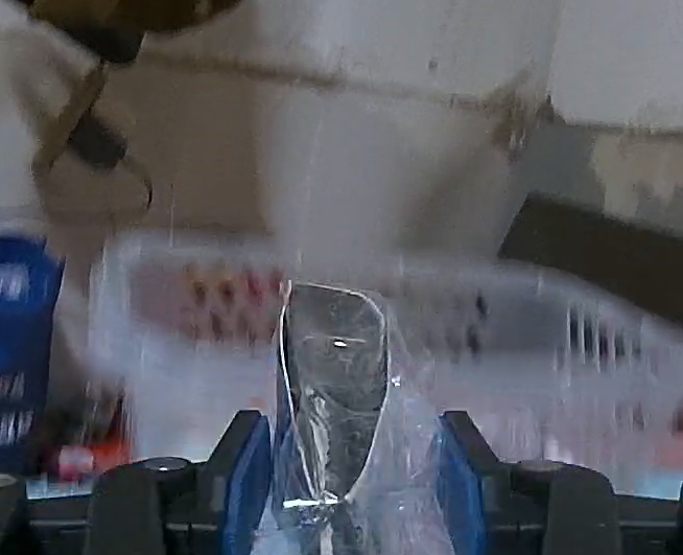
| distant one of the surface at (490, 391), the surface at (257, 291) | surface at (257, 291) |
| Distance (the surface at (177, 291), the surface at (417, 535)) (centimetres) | 32 |
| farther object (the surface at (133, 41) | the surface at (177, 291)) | surface at (133, 41) |
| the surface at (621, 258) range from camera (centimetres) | 123 |
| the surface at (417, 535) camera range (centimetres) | 13 |
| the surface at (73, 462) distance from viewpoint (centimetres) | 93 |
